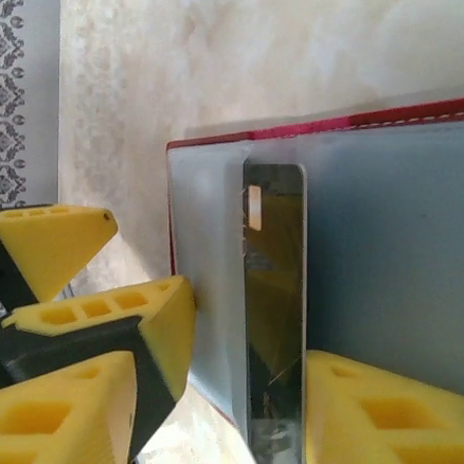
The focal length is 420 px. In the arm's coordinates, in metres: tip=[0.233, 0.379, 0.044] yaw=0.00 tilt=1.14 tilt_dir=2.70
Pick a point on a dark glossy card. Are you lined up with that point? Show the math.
Dark glossy card: pixel (274, 273)
Going straight down, the gripper lands at: (278, 357)
Gap right in the image ≈ -0.002 m
Gap up in the image ≈ 0.021 m
Image right, in the arm's axes = (cos(yaw), sin(yaw)) = (cos(0.00), sin(0.00)) = (1.000, 0.000)
Image up, in the arm's axes = (-sin(yaw), cos(yaw)) = (0.000, 1.000)
Move = gap right × image right + gap up × image up = -0.002 × (1.000, 0.000) + 0.021 × (0.000, 1.000) = (-0.002, 0.021) m
Target = tip + move = (0.233, 0.379) + (-0.002, 0.021) = (0.231, 0.400) m
Distance to move = √((-0.002)² + 0.021²) = 0.021 m
Lined up (within 0.02 m)? 0.021 ≥ 0.02, so no
